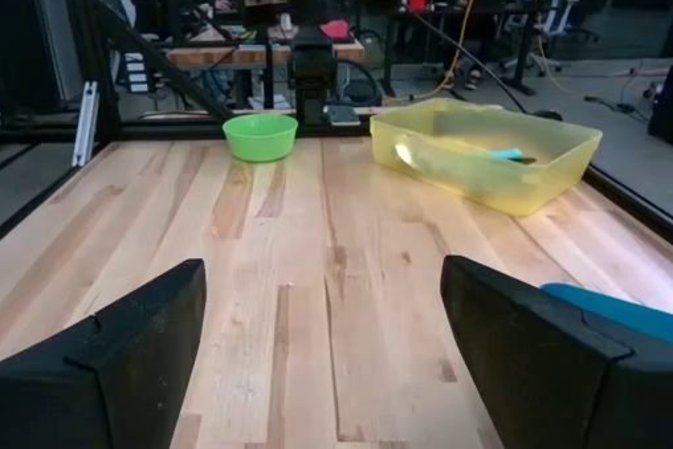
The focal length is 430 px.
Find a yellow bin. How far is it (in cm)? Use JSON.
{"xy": [494, 171], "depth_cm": 49.3}
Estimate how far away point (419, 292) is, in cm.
38.9
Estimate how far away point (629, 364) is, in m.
0.060
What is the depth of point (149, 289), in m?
0.088
